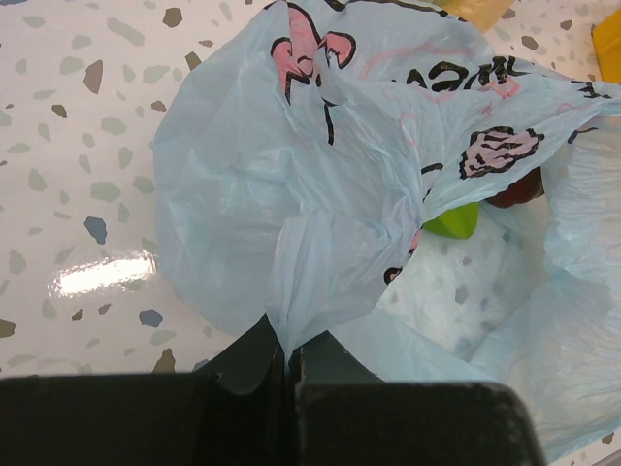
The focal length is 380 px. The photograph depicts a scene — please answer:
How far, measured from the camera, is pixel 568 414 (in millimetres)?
269

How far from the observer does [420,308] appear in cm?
31.5

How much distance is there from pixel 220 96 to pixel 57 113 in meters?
0.187

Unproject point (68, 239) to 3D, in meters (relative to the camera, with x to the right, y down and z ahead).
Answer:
(-0.171, 0.002, 0.258)

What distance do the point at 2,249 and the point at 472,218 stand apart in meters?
0.338

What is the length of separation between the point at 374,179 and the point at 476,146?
7.1cm

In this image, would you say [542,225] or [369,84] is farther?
[542,225]

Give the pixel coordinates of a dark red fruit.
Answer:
[514, 189]

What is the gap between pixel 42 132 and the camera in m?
0.265

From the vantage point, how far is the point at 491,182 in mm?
170

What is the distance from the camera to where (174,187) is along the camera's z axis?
7.08 inches

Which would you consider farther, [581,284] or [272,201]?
[581,284]

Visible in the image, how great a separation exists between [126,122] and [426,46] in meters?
0.221

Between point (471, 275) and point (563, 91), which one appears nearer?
point (563, 91)

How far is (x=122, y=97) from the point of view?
0.283m

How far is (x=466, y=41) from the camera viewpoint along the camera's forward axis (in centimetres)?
18.8

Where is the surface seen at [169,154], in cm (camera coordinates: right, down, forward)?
(-7.0, -3.8, 17.8)

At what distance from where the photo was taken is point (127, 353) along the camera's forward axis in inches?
10.06
